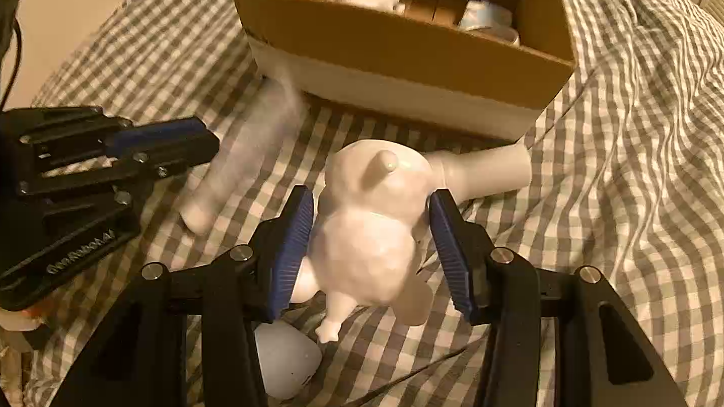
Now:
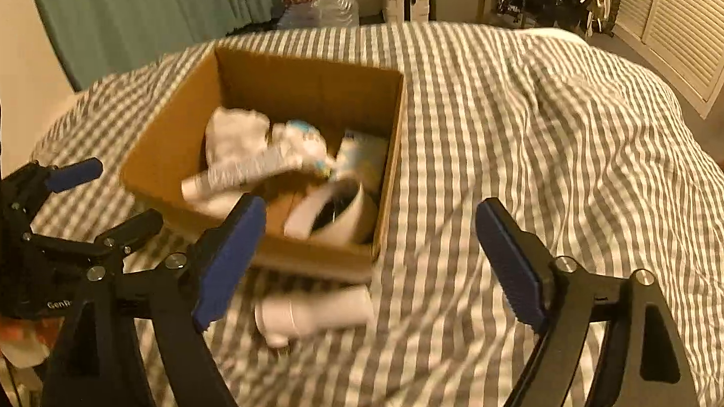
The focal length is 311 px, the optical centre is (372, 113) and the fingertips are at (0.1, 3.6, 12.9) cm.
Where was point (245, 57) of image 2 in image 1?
out of view
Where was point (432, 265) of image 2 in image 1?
[578, 129]
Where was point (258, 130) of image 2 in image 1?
out of view
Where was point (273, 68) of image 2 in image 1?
out of view
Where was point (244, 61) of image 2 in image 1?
out of view
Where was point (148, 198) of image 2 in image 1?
[277, 7]
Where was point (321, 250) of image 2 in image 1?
[516, 55]
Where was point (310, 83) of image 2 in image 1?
out of view
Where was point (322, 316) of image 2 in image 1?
[475, 177]
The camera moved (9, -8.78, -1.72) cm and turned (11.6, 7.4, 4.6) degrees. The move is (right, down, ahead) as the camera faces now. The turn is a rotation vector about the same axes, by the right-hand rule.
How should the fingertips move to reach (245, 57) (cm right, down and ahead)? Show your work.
In image 1: out of view, so can't triangulate
Estimated depth ≈ 31.5 cm
Right of the camera ≈ -13.9 cm
Down from the camera ≈ -6.1 cm
From the fingertips = (right, down, depth) - fingertips = (-13.9, -6.1, 31.5) - (0.1, 3.6, 12.9) = (-14.0, -9.7, 18.6) cm
Would closing now pinch that exact spot? no
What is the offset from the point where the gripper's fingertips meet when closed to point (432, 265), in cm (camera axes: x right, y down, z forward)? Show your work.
In image 1: (578, 129)
Lens distortion: too large to triangulate
Estimated depth ≈ 24.5 cm
Right of the camera ≈ 5.3 cm
Down from the camera ≈ 13.3 cm
From the fingertips = (right, down, depth) - fingertips = (5.3, 13.3, 24.5) - (0.1, 3.6, 12.9) = (5.2, 9.7, 11.6) cm
Would closing now pinch that exact spot? no
